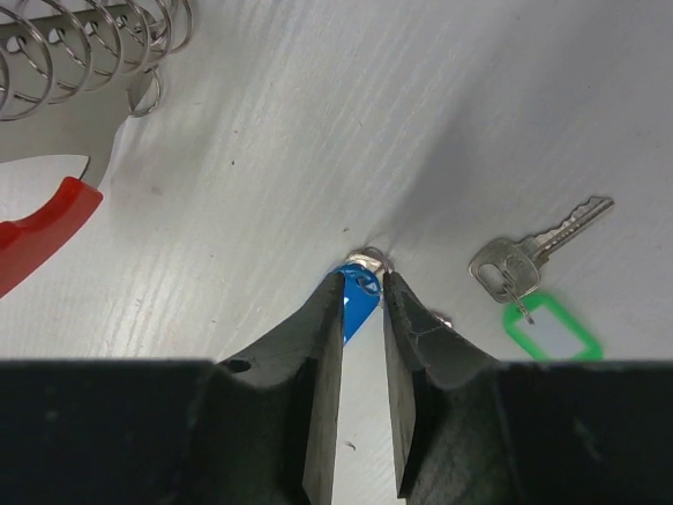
Suppose the frame were flipped horizontally; would the green-tagged key near (x=555, y=336) then be rightward of the blue tag near (x=363, y=288)? Answer: no
For a viewer looking at a mirror reflection of this photo, which item sits on the left-hand side, the blue tag near (x=363, y=288) or the green-tagged key near (x=555, y=336)? Answer: the green-tagged key
